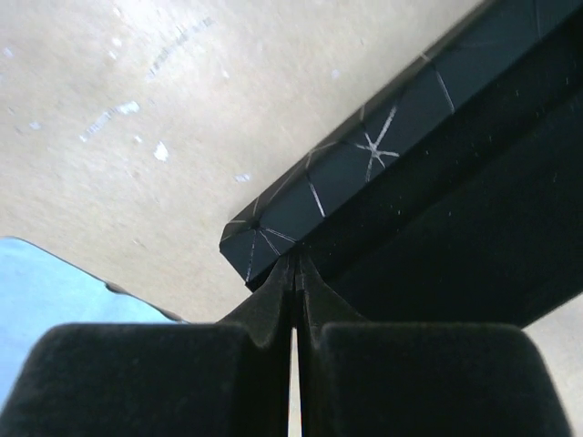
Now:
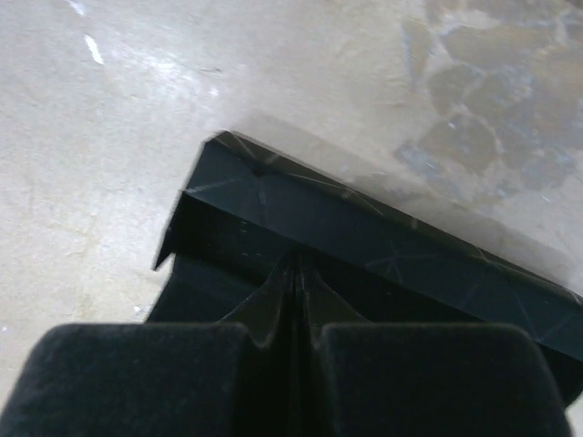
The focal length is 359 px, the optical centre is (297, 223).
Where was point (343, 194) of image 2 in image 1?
moved
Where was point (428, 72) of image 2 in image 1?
out of view
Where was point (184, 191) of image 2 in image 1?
moved
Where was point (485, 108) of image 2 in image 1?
out of view
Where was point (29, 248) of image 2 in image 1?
out of view
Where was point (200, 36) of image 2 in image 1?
out of view
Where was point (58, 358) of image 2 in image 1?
on the gripper
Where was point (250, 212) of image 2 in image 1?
moved
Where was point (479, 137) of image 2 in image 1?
out of view
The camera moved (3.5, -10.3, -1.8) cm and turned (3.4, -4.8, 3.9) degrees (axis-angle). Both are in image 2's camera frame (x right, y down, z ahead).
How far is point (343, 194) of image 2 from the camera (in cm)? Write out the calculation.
Match in image 1: it moved, so can't triangulate
Estimated depth ≈ 13.5 cm
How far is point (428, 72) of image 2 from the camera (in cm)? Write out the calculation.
Match in image 1: out of view, so can't triangulate
Estimated depth ≈ 12.9 cm
